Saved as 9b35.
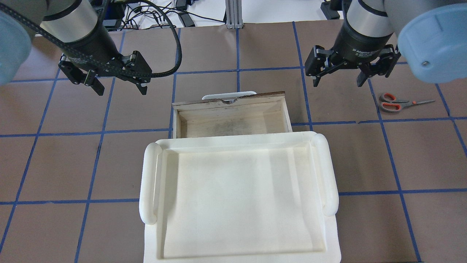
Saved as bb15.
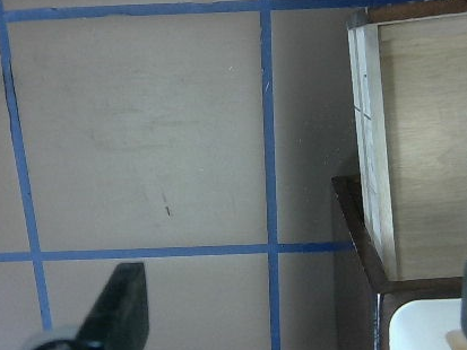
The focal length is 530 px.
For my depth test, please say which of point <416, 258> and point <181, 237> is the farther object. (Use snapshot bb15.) Point <181, 237>
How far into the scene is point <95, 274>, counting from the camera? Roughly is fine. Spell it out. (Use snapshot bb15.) Fifty-five centimetres
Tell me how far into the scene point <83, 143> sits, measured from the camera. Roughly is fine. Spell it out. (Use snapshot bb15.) Fifty-one centimetres
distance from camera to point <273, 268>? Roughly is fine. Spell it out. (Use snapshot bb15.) Fifty-four centimetres
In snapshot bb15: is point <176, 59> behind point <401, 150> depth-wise Yes
